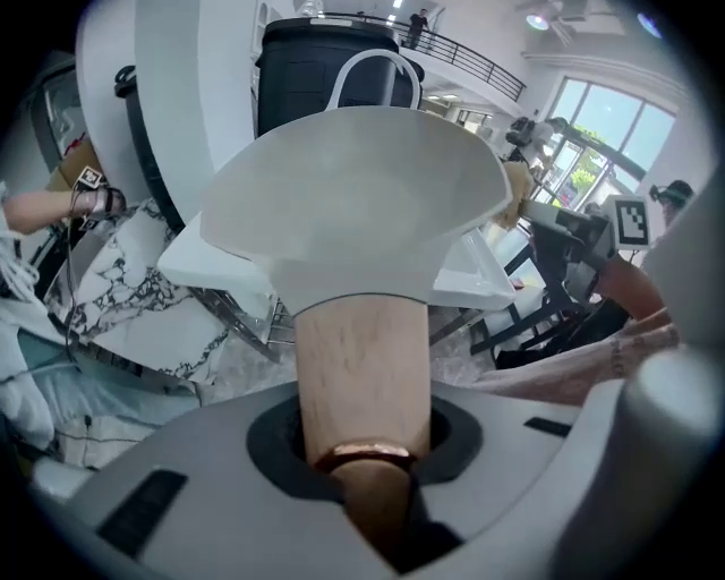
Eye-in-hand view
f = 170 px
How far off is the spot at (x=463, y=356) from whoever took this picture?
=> Close to 1.045m.
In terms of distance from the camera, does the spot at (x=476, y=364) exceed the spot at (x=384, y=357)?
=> Yes.
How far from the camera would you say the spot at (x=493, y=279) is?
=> The depth is 0.331m.
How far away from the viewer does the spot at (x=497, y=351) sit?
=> The camera is 1.063m from the spot at (x=497, y=351).
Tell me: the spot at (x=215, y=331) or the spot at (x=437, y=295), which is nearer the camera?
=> The spot at (x=437, y=295) is closer.
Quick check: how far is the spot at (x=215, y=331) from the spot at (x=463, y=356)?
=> Just about 1.547m.
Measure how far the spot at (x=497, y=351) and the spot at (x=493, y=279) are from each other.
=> roughly 1.153m
